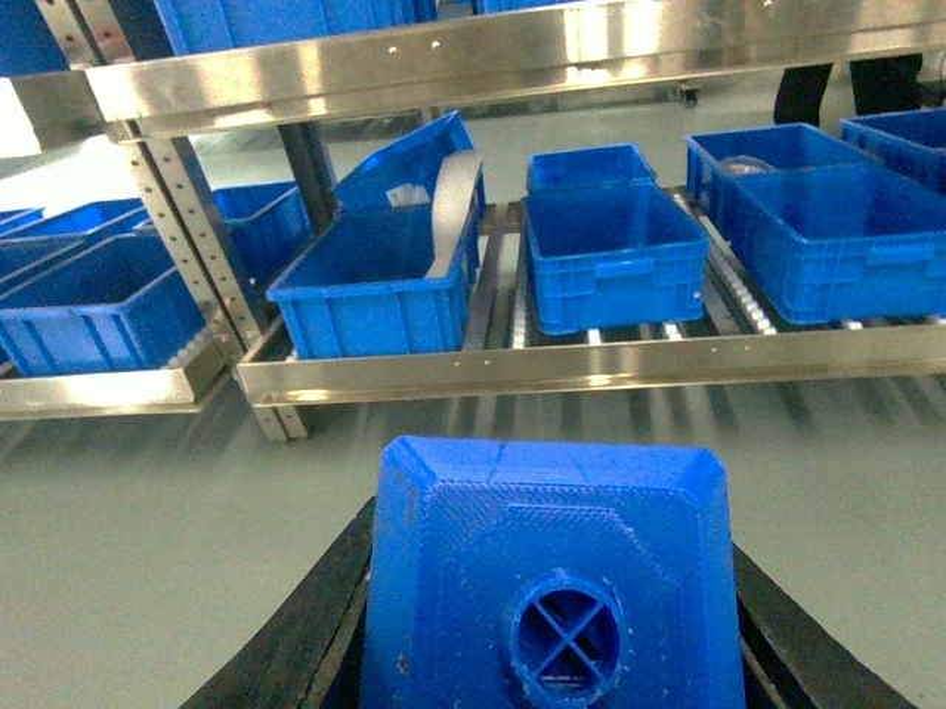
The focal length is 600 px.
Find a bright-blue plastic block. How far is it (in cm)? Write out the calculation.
Position in the image: (550, 567)
Edge pixels: (370, 572), (733, 572)
Apparent span = 733 - 370 = 363 px
Physical span ≈ 4.3 cm
Depth = focal length × physical span / apparent span = 600 × 4.3 / 363 = 7.1 cm
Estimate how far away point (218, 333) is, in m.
1.28
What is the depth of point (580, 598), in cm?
6.7
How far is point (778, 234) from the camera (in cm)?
111.5
